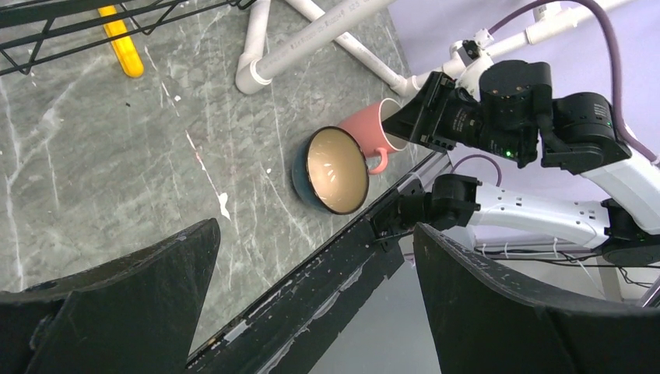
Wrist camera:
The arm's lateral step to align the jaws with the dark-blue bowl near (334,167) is 11mm right.
